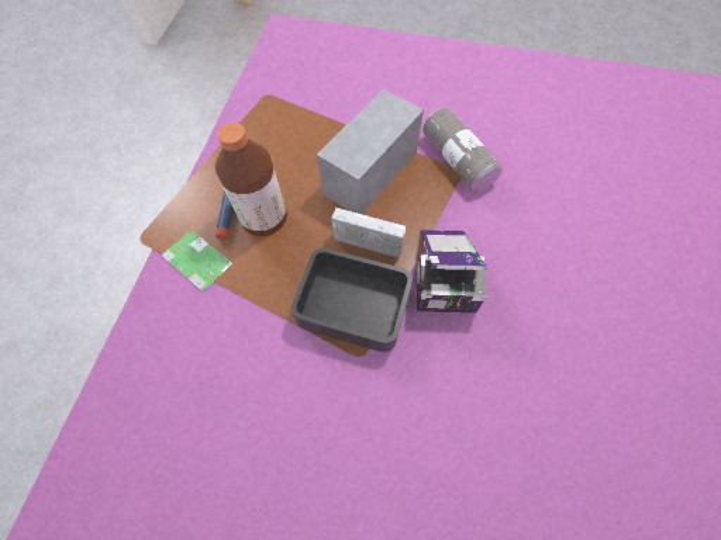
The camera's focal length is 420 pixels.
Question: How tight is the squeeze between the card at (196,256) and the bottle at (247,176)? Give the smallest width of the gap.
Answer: 4.8 centimeters

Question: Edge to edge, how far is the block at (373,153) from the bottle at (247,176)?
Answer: 5.8 centimeters

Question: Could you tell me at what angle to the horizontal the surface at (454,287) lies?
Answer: 2°

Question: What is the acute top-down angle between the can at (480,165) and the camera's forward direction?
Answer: 29°

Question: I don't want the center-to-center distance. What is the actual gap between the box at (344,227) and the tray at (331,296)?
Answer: 3.4 centimeters

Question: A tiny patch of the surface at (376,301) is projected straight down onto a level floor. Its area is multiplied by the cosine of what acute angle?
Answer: 0°

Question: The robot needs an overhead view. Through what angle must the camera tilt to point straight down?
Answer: 26°

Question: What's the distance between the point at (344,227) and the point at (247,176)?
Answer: 13.7 centimeters

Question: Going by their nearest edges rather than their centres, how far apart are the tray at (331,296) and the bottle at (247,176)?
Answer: 8.1 centimeters

